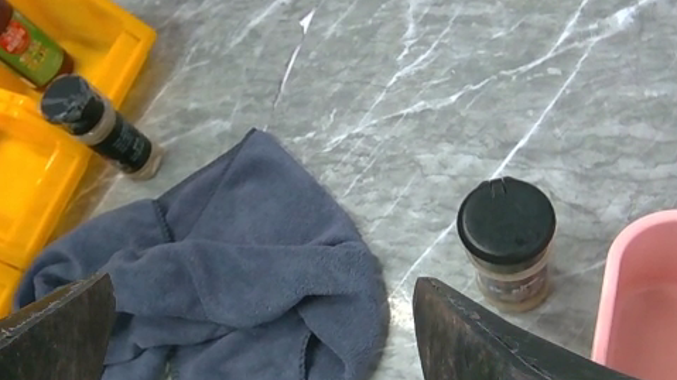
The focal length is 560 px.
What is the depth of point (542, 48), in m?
0.38
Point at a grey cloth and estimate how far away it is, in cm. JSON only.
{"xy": [248, 283], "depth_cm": 37.2}
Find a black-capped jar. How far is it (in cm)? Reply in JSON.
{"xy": [505, 219], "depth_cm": 24.4}
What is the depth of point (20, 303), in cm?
45.2
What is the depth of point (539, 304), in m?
0.32
